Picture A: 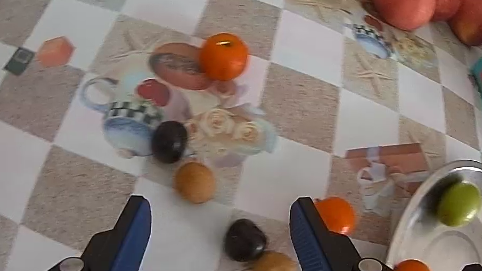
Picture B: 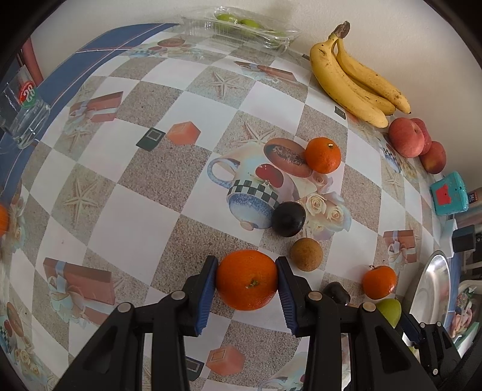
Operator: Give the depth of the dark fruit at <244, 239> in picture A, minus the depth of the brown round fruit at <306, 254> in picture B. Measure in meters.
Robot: 0.060 metres.
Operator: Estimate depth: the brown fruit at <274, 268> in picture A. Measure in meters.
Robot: 0.179 metres.
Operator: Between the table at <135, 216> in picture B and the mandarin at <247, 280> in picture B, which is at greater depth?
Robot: The table.
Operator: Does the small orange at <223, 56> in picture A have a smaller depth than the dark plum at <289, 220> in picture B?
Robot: No.
